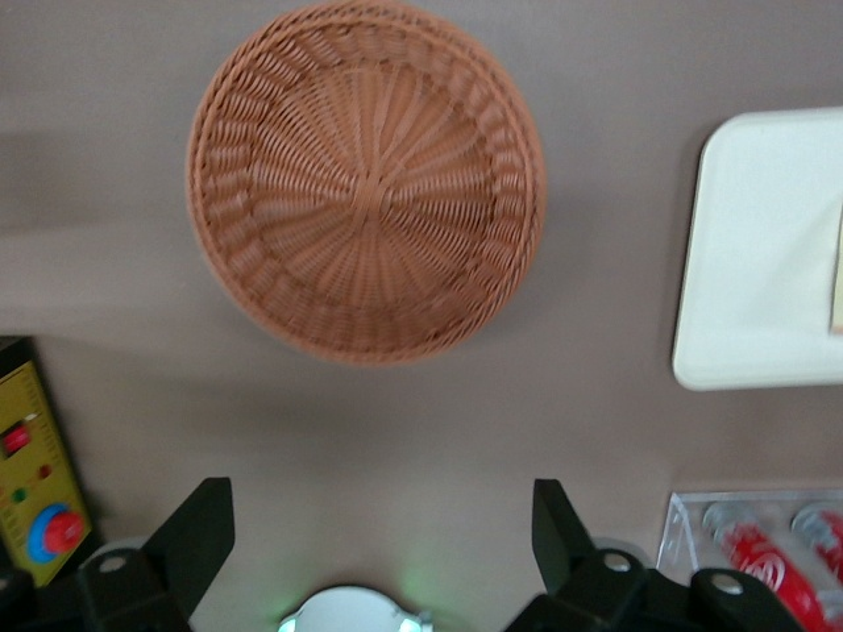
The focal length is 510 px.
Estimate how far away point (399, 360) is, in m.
0.47
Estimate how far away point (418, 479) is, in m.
0.59
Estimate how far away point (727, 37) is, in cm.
41.4
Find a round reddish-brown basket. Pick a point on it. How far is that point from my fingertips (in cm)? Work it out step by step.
Where the fingertips would meet: at (387, 486), depth ≈ 16.3 cm
Round reddish-brown basket: at (366, 187), depth ≈ 44.5 cm
Ahead = object depth - fingertip depth = 44.5 - 16.3 = 28.2 cm
Right of the fingertips ≈ -3.9 cm
Down from the fingertips ≈ -17.0 cm
Total distance = sqrt(ahead^2 + right^2 + down^2) = sqrt(28.2^2 + (-3.9)^2 + (-17.0)^2) = 33.2 cm
